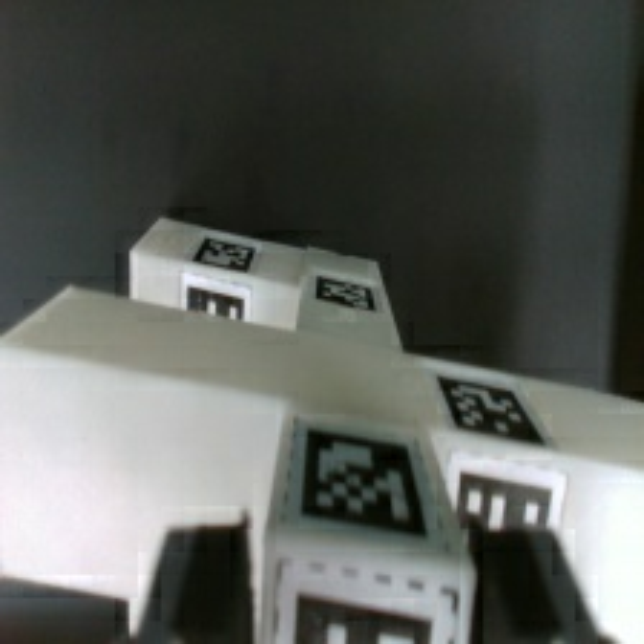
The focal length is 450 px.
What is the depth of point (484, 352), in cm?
19.8
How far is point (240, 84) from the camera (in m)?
0.18
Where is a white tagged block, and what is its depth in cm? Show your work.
Location: (360, 533)
Opposite edges: (268, 531), (455, 531)
Apparent size = 455 - 268 = 187 px
Real size ≈ 3.0 cm
Depth = focal length × real size / apparent size = 450 × 3.0 / 187 = 7.2 cm
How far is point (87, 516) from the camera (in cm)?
9.8
